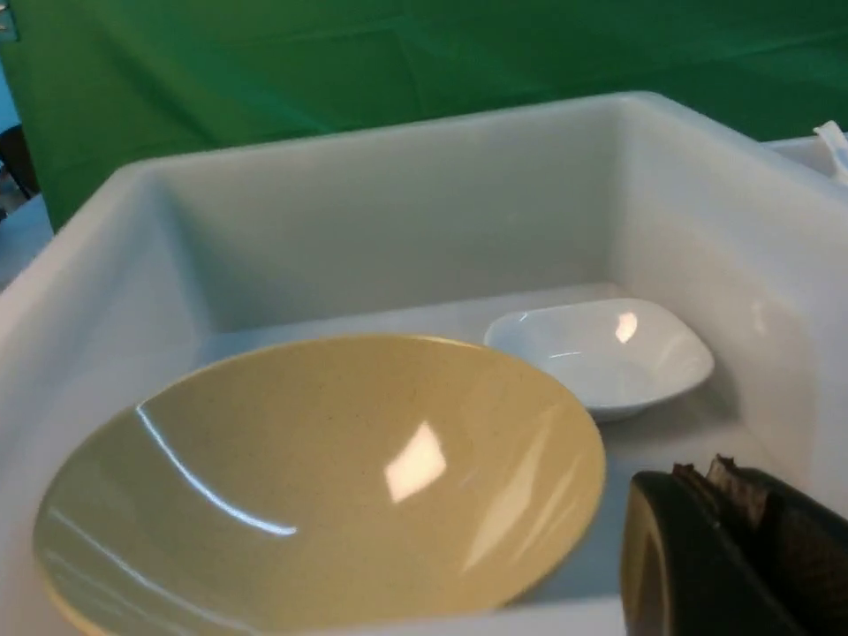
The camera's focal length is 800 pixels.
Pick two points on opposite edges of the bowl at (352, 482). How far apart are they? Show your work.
Physical span ~ 22.4 cm
Edge pixels: (37, 515), (603, 454)
Span in pixels = sqrt((603 - 37)**2 + (515 - 454)**2) = 569 px
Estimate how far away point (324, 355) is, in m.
0.441
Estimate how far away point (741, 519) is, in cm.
10.0
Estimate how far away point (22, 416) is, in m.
0.323
